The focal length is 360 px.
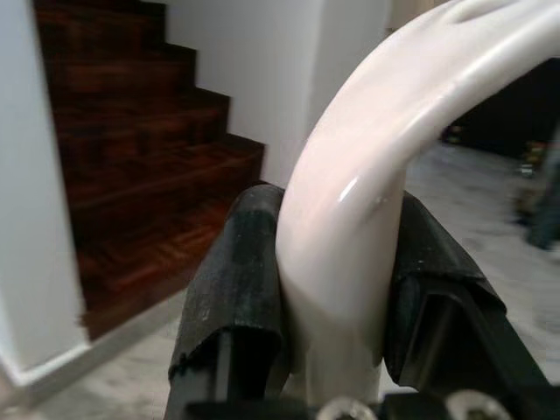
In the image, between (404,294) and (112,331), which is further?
(112,331)

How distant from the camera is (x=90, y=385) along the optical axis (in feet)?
2.829

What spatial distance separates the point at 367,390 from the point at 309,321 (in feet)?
0.076

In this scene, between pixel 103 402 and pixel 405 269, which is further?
pixel 103 402

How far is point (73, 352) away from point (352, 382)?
973mm

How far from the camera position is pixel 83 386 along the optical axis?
85.9 centimetres

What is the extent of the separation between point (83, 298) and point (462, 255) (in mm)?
978

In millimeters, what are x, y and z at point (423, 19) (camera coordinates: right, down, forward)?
(26, -34, 65)

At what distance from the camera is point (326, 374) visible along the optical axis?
65mm

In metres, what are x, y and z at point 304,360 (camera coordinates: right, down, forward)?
(0.004, 0.028, 0.065)

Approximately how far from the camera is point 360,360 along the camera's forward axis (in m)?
0.065

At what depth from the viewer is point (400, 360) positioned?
2.53 inches

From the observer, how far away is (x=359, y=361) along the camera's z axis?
0.065 metres

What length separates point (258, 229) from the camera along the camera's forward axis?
66 mm

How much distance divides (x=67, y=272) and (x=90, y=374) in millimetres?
297

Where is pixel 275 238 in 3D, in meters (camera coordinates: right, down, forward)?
(-0.001, 0.006, 0.065)

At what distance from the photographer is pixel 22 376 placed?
0.789 metres

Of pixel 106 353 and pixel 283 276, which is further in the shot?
pixel 106 353

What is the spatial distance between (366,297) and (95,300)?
0.965m

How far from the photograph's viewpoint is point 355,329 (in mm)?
61
